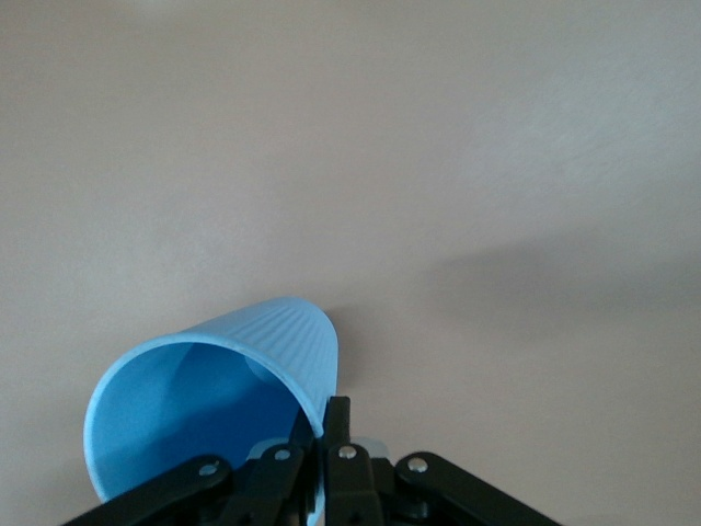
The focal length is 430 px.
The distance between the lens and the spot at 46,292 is 456 mm.
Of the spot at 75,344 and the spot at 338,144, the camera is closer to the spot at 338,144.
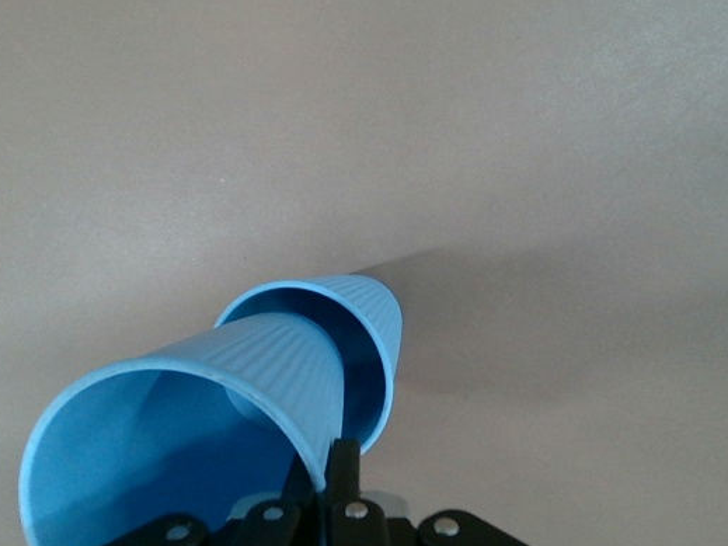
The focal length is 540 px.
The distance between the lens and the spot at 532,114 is 286 mm.
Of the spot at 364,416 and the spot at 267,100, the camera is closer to the spot at 364,416.
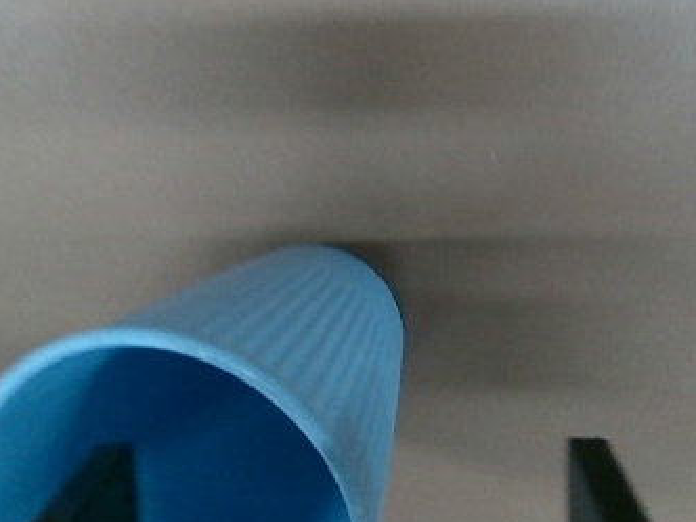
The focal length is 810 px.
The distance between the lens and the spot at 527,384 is 246 mm.
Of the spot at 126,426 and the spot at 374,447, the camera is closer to the spot at 374,447.
